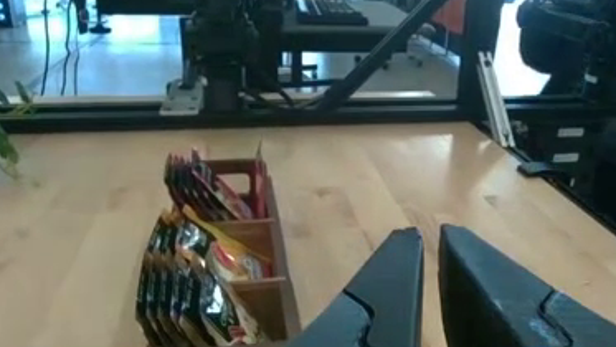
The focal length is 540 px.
Tell me the distance from the viewpoint to the spot at x=535, y=291. -> around 0.072 m
From the camera's point of view, is the spot at x=104, y=104 more than 1 m away? -> no
Verify: the spot at x=478, y=291 has smaller depth from the camera than the spot at x=245, y=296. -> yes
